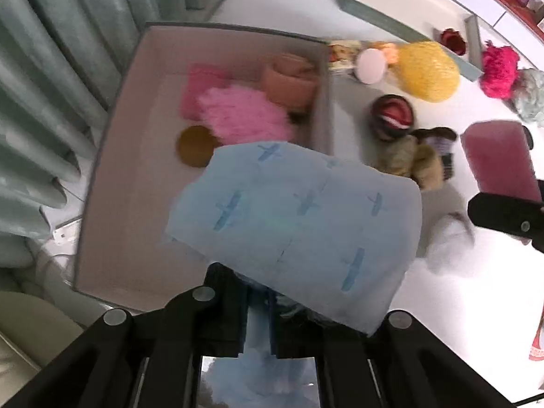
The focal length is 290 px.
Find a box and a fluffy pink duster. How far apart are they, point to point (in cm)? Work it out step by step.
Box: at (127, 265), depth ≈ 28.3 cm
Fluffy pink duster: at (238, 114), depth ≈ 27.9 cm
Gap in the image plane ≈ 20.5 cm
Depth gap = 28.3 - 27.9 = 0.4 cm
Total distance = sqrt(gap in the image plane^2 + depth gap^2) = sqrt(20.5^2 + 0.4^2) = 20.5 cm
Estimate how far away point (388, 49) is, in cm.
36.6
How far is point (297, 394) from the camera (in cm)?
9.5
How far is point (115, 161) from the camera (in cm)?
26.1
